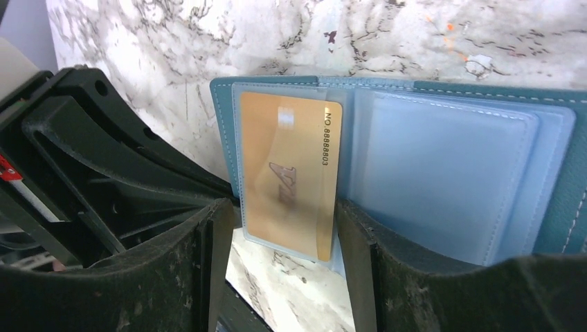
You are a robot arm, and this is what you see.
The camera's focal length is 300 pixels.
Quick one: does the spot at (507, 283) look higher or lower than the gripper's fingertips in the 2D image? Lower.
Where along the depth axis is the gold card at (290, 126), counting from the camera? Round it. ~14 centimeters.
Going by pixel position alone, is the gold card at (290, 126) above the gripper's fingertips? Yes.
